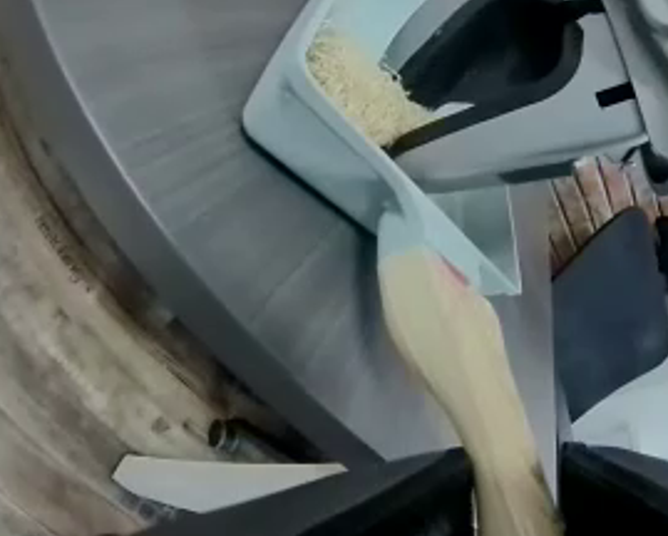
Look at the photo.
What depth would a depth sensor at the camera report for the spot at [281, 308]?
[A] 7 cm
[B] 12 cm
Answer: B
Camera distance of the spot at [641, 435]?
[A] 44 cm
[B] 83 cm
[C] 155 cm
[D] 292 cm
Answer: B
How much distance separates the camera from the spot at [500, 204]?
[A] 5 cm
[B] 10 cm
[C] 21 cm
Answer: C
